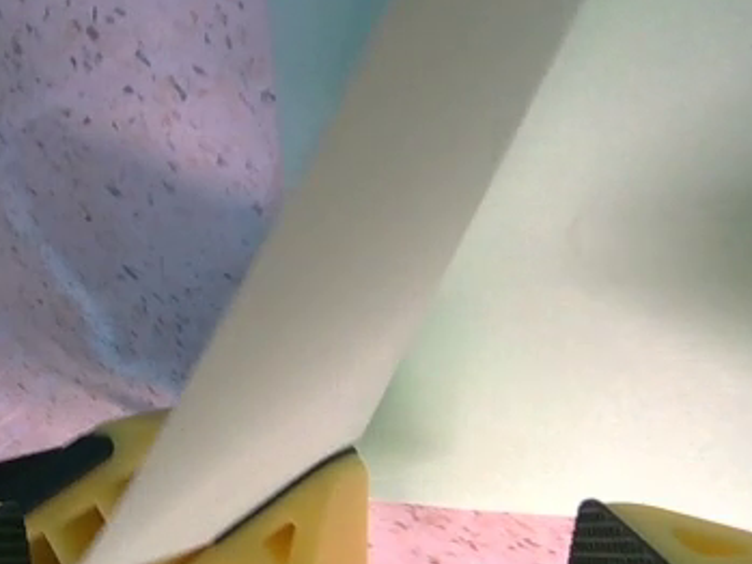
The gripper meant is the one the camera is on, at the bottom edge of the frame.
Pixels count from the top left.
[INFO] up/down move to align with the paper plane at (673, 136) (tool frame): 4 cm up
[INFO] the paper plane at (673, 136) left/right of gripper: Right
